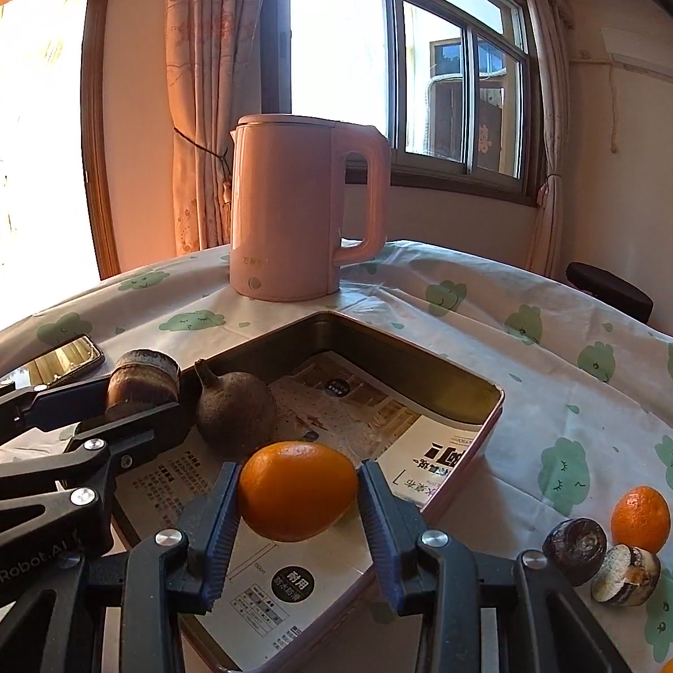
Q1. Estimate the orange at [295, 487]'s real width, not how big it looks in the image.
A1. Roughly 37 mm.

Q2. In the actual world, the dark brown fruit at [575, 546] is how far from the orange at [295, 487]?
A2. Roughly 148 mm.

Q3. The orange at [295, 487] — depth?
A3. Roughly 98 mm.

Q4. Report the depth value at the dark brown fruit at [575, 546].
A4. Roughly 116 mm.

